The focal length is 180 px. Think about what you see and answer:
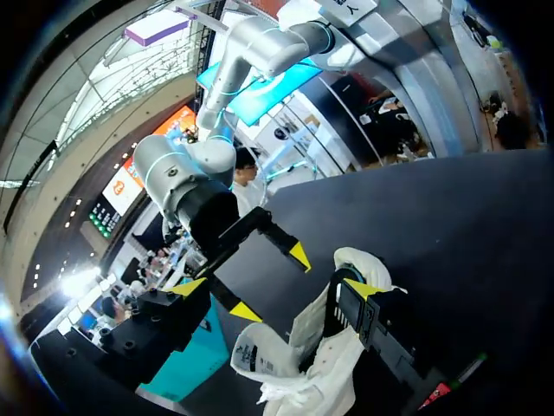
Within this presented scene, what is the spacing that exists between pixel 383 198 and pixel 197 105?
22.225 feet

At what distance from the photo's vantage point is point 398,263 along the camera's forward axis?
0.789ft

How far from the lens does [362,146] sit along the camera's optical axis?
1824 millimetres

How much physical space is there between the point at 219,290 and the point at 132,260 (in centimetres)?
700.7

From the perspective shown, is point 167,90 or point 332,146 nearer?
point 332,146

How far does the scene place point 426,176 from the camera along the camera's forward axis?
0.30m

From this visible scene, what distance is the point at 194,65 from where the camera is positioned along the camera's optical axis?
12.688ft

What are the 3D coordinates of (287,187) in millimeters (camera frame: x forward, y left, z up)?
(977, -68, 133)

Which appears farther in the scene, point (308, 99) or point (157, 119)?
point (157, 119)

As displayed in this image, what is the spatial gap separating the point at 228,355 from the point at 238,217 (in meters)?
0.36

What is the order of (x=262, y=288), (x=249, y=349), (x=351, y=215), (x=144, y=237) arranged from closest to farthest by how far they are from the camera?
1. (x=249, y=349)
2. (x=351, y=215)
3. (x=262, y=288)
4. (x=144, y=237)

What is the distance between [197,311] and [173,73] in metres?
6.59

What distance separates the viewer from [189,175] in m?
0.24

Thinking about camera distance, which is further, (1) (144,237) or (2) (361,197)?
(1) (144,237)

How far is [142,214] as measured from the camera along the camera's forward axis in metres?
5.17

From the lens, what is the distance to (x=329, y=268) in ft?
1.18

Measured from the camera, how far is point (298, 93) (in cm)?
161.5

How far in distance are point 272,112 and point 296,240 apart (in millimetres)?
3878

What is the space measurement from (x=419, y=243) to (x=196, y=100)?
692.2 cm

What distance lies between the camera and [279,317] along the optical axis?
0.35 m

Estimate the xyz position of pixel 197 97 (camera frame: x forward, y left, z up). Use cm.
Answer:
(494.5, 263.6, 390.9)

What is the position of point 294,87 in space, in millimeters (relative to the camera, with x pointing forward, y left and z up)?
(1253, -161, 1023)

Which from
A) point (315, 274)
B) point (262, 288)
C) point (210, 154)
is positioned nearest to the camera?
point (210, 154)
